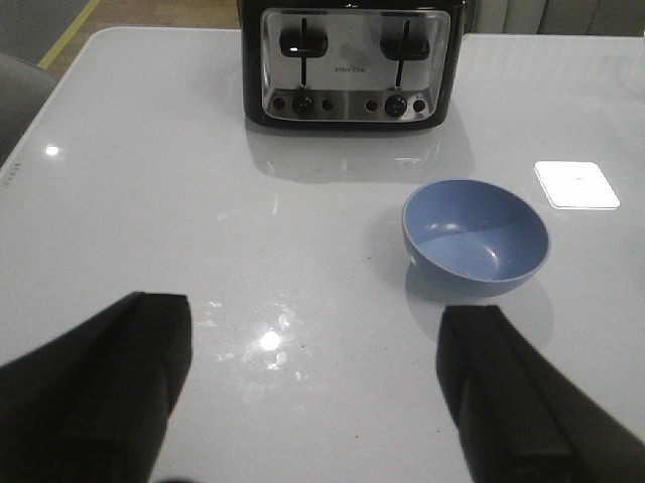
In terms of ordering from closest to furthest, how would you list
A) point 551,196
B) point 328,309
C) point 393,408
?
point 393,408, point 328,309, point 551,196

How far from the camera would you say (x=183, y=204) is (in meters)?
0.55

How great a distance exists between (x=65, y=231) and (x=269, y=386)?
0.28 metres

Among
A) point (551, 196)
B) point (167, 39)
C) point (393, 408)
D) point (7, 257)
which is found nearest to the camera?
point (393, 408)

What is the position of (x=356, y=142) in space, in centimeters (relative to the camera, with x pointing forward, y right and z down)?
(64.6, 4.3, -10.1)

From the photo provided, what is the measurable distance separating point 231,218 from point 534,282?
318mm

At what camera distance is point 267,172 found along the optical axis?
59.5 cm

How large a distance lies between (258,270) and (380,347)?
141 mm

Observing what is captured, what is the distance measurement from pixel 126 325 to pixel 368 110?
1.828ft

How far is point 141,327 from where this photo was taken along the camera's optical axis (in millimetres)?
97

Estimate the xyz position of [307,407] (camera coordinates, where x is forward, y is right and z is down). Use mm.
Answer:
(391, -12, 148)

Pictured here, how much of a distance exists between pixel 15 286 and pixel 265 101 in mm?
335

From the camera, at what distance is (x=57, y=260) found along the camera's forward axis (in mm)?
490

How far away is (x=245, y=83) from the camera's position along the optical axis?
61.1 centimetres

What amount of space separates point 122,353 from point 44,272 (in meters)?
0.45

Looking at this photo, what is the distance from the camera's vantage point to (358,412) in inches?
15.29

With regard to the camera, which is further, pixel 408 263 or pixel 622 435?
pixel 408 263

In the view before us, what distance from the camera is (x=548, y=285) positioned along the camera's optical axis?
1.595ft

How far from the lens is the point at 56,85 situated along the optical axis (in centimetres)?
71.9

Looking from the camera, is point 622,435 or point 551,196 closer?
point 622,435

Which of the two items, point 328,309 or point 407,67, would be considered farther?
point 407,67

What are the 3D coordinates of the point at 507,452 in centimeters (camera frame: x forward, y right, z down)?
(7.3, 2.7, 3.4)

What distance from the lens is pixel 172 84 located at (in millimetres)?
733
